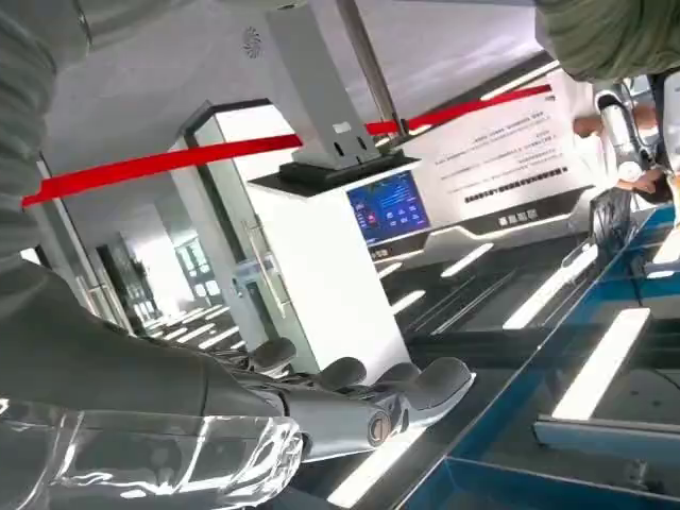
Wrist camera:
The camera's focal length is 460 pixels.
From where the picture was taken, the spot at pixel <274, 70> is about 5 feet away.
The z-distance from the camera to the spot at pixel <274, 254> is 11 feet.
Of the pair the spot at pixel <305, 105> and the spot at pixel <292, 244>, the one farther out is the spot at pixel <292, 244>.
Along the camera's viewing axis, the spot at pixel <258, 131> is 12 feet out.
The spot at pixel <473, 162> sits 27 feet from the camera.
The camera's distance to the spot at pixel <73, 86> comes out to 8 feet.
